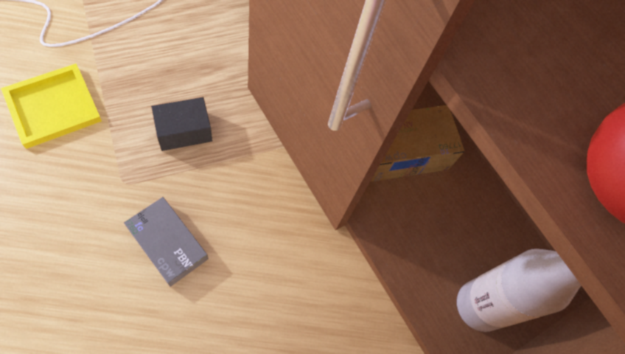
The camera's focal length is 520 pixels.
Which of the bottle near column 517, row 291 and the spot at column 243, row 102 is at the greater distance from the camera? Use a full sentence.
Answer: Between the spot at column 243, row 102 and the bottle near column 517, row 291, the one that lies farther from the camera is the spot at column 243, row 102.
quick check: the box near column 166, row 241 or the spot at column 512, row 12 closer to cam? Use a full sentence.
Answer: Of the spot at column 512, row 12 and the box near column 166, row 241, the one nearer the lens is the spot at column 512, row 12.
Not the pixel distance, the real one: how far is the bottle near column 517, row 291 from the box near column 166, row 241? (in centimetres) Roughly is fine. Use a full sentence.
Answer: The direct distance between the bottle near column 517, row 291 and the box near column 166, row 241 works out to 37 centimeters.
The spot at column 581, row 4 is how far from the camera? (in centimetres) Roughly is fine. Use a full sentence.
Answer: The camera sees the spot at column 581, row 4 at a depth of 38 centimeters.
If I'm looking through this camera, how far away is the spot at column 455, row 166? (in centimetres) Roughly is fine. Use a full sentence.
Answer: The spot at column 455, row 166 sits 68 centimeters from the camera.
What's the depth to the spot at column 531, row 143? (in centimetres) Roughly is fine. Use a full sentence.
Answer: The estimated depth of the spot at column 531, row 143 from the camera is 33 centimeters.
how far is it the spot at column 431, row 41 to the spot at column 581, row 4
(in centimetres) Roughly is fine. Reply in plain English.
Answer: Straight-line distance, the spot at column 431, row 41 to the spot at column 581, row 4: 15 centimeters.
